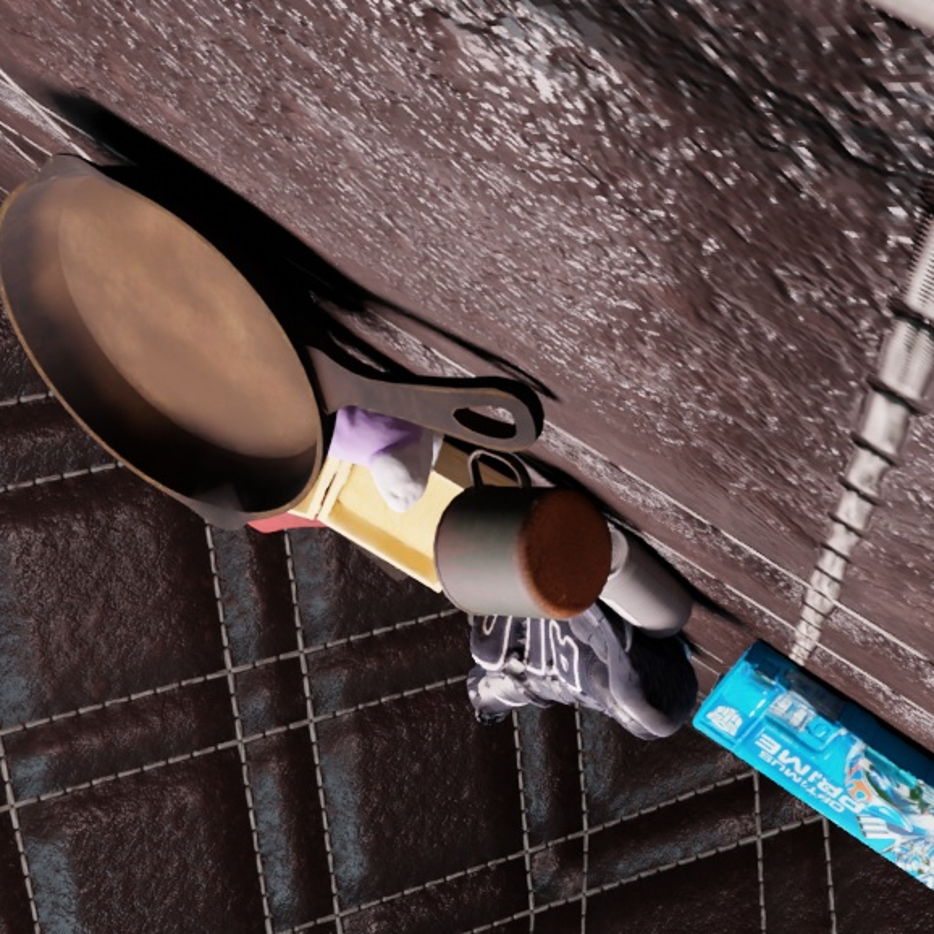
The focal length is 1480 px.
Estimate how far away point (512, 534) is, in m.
0.88
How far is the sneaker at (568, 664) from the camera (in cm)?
110.2
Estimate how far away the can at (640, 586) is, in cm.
98.6
